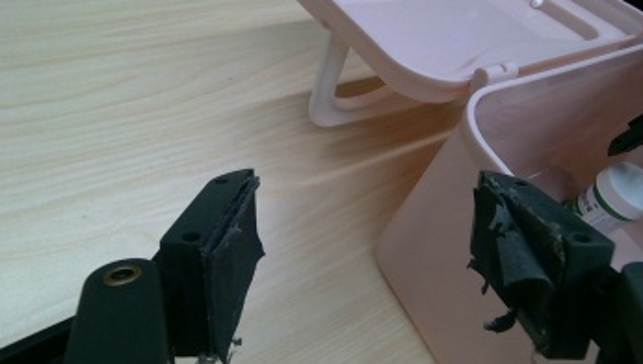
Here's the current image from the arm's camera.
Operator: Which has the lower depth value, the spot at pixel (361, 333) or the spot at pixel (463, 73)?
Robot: The spot at pixel (463, 73)
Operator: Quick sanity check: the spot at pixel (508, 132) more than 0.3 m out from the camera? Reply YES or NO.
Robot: NO
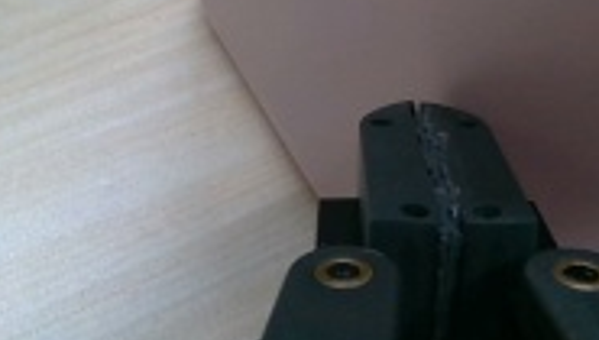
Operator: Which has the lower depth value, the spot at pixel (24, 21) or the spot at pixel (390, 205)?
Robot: The spot at pixel (390, 205)
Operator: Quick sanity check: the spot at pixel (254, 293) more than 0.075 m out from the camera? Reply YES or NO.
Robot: YES
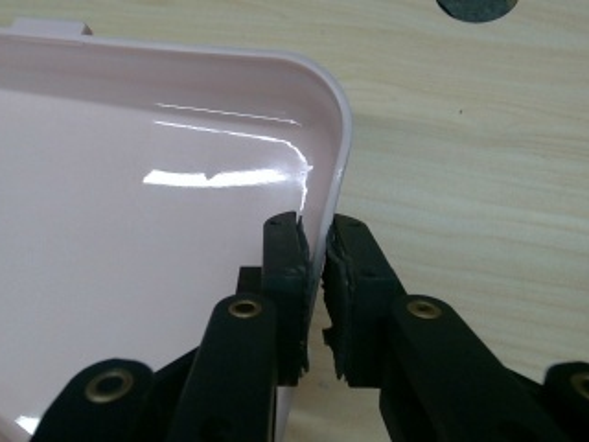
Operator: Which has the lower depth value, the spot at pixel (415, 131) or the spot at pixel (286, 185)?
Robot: The spot at pixel (286, 185)
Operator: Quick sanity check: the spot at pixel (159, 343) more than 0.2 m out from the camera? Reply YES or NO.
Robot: NO
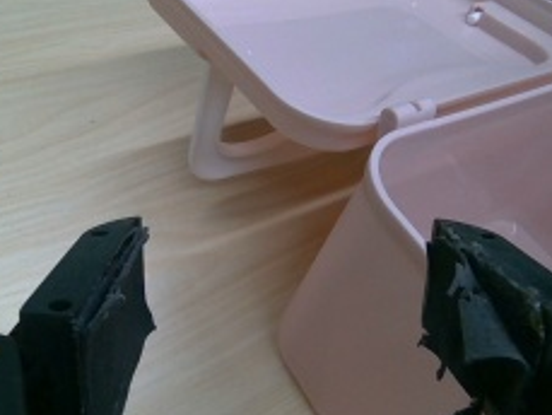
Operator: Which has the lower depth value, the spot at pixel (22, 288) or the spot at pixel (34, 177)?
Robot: The spot at pixel (22, 288)
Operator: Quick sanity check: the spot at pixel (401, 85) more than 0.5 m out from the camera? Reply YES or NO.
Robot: NO
